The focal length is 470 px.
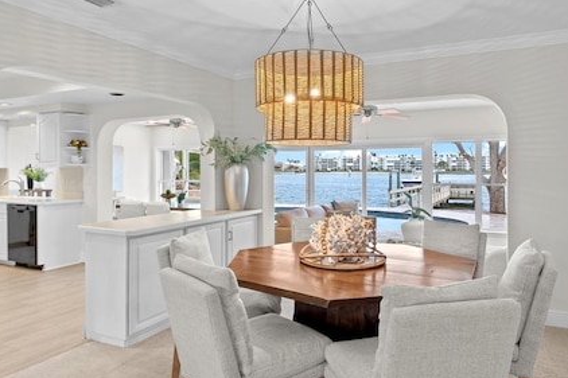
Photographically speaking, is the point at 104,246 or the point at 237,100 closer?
the point at 104,246

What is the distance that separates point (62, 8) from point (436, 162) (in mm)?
6000

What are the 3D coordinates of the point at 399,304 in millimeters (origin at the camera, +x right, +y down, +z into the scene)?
(376, 376, 1545)

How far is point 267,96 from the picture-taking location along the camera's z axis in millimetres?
2669

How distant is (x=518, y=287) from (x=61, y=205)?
19.2 feet

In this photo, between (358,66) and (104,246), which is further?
(104,246)

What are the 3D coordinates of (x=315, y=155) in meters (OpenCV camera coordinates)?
(0.59, -0.63, 8.71)

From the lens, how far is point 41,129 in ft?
21.6

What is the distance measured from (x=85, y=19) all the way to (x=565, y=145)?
3806 mm

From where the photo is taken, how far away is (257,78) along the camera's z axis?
2757mm

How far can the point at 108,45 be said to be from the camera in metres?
3.69

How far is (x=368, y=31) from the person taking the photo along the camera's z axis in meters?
3.70

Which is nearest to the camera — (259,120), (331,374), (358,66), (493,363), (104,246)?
(493,363)

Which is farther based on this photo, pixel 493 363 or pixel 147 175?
pixel 147 175

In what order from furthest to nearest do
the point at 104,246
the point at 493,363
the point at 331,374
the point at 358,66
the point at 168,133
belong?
the point at 168,133
the point at 104,246
the point at 358,66
the point at 331,374
the point at 493,363

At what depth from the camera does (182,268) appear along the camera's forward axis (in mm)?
2054

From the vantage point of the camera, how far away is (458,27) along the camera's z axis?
3584 mm

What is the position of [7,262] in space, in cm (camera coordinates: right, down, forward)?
(-367, 98, 644)

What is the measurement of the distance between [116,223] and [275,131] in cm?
182

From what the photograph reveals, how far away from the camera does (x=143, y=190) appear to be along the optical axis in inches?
384

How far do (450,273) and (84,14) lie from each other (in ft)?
9.60

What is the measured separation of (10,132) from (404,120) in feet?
20.7

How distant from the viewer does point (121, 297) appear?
3.48 metres
